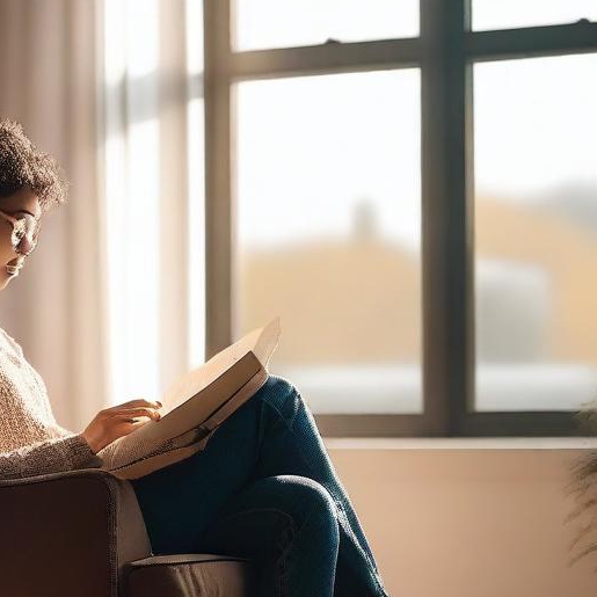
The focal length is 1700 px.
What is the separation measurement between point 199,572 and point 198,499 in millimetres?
228

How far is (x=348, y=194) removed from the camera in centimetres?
460

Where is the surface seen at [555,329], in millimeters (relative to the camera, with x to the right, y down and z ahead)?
(661, 81, 4438)

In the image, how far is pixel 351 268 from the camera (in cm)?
459

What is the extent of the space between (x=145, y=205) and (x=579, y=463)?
1.22m

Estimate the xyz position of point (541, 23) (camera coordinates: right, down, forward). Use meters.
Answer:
(0.63, -0.71, 4.48)

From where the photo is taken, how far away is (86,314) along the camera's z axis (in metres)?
4.16

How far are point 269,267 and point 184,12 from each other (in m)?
0.77

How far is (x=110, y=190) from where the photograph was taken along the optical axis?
13.8 ft

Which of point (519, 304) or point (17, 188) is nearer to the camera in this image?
point (17, 188)

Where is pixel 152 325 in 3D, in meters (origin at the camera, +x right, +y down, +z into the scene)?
(-0.36, 0.07, 4.19)

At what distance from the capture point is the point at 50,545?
98.0 inches

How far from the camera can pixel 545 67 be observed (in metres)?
4.47

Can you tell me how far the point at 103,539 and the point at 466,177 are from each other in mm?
2228

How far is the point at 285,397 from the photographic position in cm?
286

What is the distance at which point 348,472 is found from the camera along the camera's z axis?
422cm

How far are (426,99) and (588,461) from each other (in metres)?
1.10

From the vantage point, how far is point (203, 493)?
2.70 m

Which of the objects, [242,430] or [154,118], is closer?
[242,430]

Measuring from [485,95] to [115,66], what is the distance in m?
0.98

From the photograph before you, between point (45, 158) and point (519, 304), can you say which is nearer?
point (45, 158)
